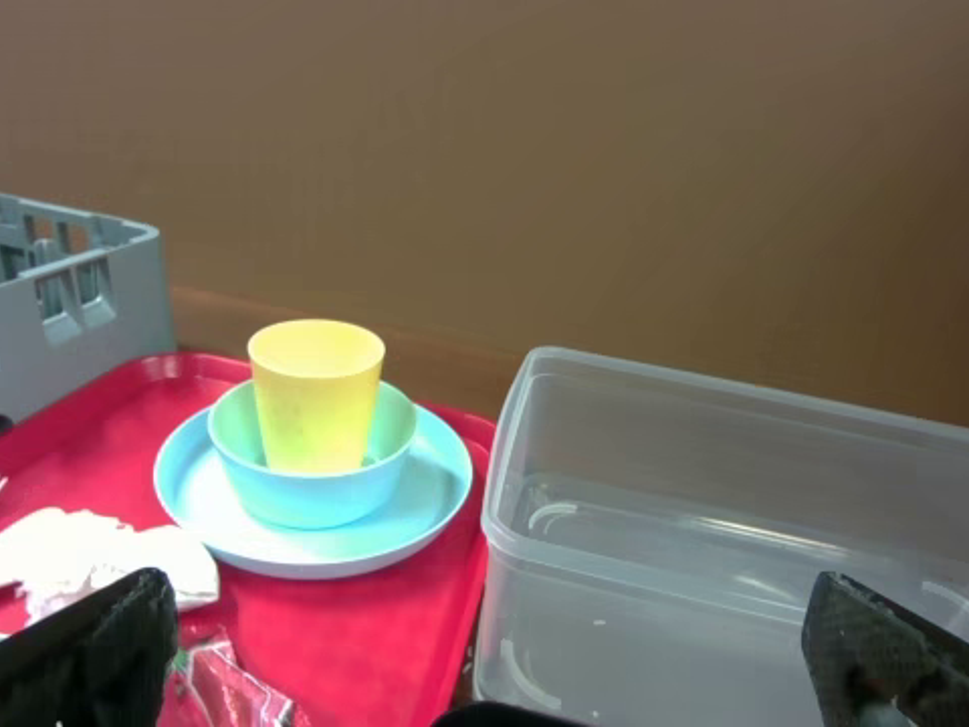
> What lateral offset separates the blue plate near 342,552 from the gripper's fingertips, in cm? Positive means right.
-7.9
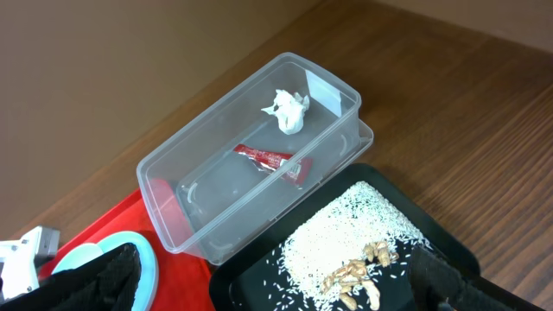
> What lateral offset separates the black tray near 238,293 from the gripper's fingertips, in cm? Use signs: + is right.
-4.8
